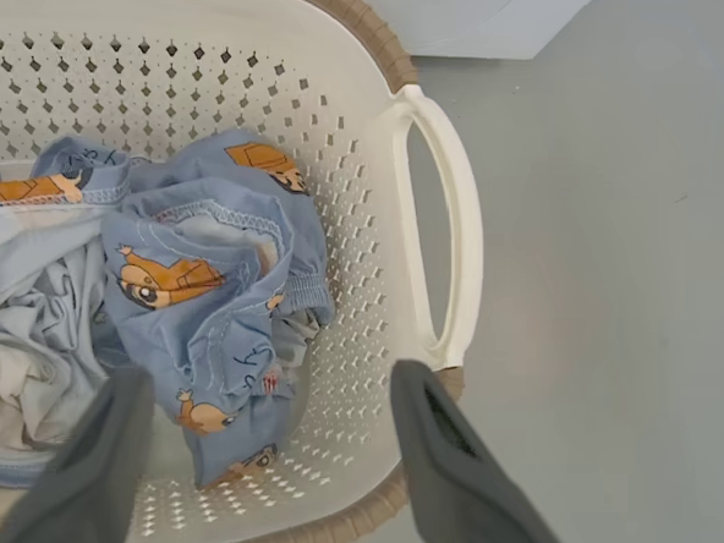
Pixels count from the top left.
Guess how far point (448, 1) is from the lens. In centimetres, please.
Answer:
34.2 cm
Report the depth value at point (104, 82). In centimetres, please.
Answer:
27.4 cm
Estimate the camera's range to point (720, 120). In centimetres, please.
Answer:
48.2 cm
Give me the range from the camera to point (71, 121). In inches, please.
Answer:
11.4 in
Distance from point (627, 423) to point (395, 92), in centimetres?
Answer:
26.8 cm
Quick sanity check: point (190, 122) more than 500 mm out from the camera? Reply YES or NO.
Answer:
NO
